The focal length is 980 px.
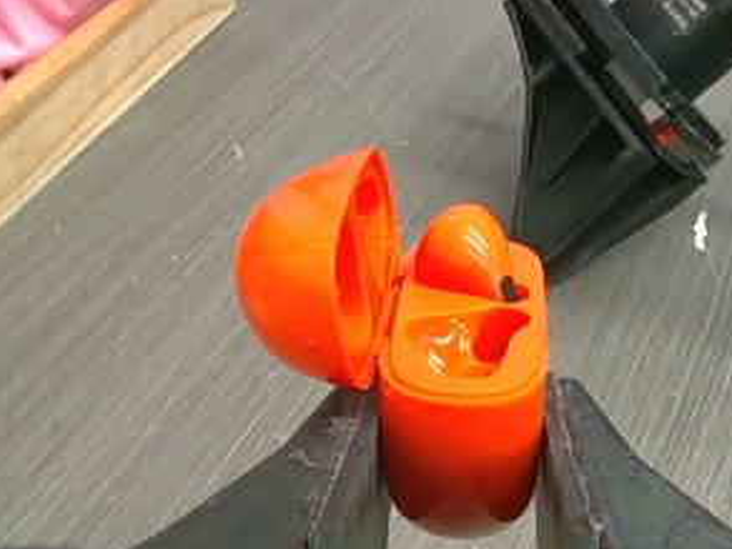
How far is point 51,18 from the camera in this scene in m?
0.567

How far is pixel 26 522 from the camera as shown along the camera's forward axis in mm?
368

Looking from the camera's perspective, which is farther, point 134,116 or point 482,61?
point 482,61

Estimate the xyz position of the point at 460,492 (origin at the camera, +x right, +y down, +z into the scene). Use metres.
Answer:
(0.011, 0.026, 0.118)

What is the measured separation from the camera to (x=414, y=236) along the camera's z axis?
1.575 ft

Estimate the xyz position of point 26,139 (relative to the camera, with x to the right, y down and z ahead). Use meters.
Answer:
(-0.165, -0.066, 0.501)

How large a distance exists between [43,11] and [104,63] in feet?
0.179

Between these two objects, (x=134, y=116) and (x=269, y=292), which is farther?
(x=134, y=116)

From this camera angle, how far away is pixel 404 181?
1.688 feet

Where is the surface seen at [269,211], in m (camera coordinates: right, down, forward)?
(-0.011, -0.008, 0.121)

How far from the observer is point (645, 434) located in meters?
0.385

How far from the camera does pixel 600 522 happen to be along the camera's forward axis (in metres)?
0.086

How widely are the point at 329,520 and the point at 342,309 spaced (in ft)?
0.107

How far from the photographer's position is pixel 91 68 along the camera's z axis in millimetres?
536

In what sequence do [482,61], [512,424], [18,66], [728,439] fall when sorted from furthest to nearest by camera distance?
[482,61], [18,66], [728,439], [512,424]

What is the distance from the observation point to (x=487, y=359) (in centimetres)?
12.5

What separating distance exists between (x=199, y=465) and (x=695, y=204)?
281 millimetres

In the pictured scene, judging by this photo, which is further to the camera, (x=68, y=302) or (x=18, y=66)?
(x=18, y=66)

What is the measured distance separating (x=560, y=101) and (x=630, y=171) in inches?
1.77

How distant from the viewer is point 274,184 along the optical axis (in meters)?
0.517

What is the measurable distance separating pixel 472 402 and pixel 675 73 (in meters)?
0.319

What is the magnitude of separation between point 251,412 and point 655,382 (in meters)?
0.168

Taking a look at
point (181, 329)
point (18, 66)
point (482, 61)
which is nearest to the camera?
point (181, 329)
